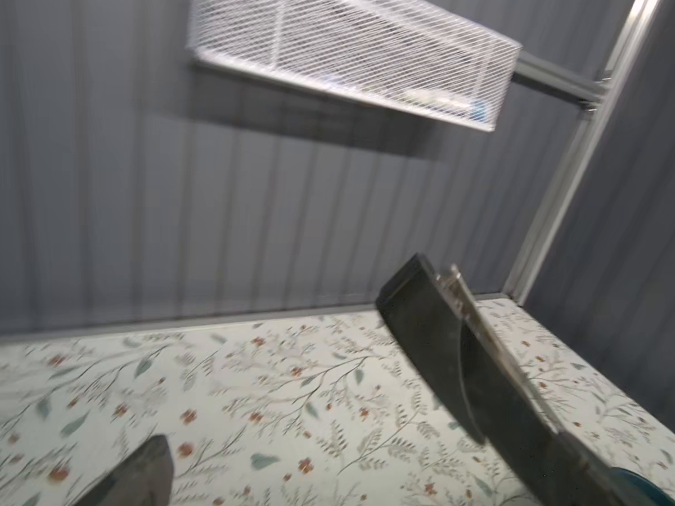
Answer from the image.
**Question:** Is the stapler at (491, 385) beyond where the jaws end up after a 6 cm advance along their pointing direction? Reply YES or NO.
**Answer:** NO

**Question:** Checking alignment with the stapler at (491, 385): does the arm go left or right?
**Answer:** Right

